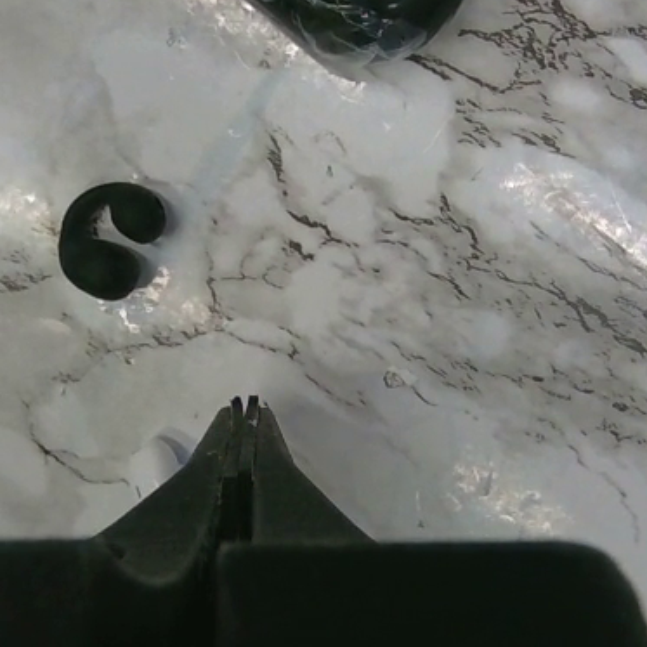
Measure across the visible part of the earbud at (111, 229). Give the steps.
Actual size ≈ 2.6 cm
Endpoints: (83, 290), (132, 185)
Size in pixels = √((132 − 83)² + (290 − 185)²) = 116 px
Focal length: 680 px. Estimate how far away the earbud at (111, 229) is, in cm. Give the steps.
Depth = focal length × actual size / size in pixels = 680 × 2.6 / 116 = 15.2 cm
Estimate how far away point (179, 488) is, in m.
0.100
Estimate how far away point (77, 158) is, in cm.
15.8
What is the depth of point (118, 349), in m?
0.168
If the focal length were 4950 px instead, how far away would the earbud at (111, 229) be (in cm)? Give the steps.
Depth = focal length × actual size / size in pixels = 4950 × 2.6 / 116 = 110.9 cm
